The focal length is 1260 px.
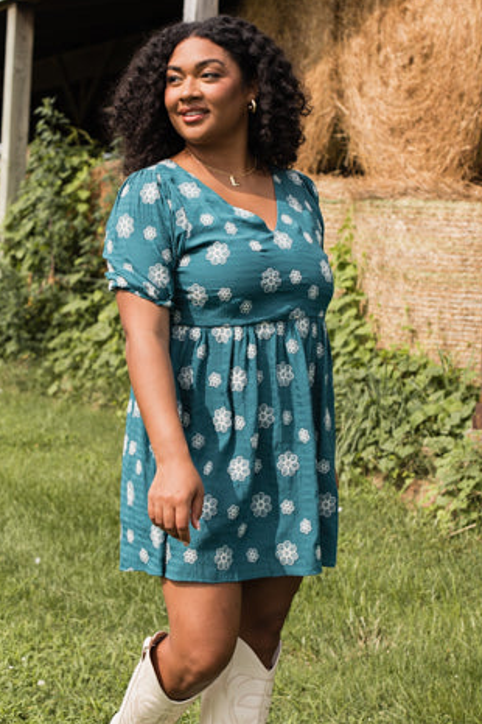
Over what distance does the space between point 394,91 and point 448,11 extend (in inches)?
20.3

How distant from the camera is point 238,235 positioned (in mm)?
2573

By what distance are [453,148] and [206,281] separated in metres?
4.29

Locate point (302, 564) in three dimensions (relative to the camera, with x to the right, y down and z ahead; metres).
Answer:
(0.12, 0.40, 2.59)

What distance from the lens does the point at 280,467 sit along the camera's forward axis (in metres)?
2.62

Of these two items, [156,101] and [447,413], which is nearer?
[156,101]

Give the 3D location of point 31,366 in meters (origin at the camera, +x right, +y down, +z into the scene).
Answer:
(-1.56, 0.03, 9.37)

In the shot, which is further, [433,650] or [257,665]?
[433,650]

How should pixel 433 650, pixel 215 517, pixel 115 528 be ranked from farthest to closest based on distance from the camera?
pixel 115 528 > pixel 433 650 > pixel 215 517

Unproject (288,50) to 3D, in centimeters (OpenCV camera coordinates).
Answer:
(28, -185, 741)

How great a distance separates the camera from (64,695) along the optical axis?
3597mm

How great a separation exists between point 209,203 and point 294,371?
389 millimetres

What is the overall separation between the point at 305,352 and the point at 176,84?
64cm

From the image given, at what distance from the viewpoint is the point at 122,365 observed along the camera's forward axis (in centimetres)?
820

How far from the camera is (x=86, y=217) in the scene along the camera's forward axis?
9.51m

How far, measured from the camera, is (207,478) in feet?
8.36

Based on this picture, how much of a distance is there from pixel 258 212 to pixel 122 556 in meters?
0.78

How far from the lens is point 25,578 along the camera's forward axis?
4.55m

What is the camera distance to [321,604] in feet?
14.0

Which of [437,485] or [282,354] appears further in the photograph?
[437,485]

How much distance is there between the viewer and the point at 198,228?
2563 mm

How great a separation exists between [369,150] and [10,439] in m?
2.55

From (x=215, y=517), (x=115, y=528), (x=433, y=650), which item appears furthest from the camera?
(x=115, y=528)
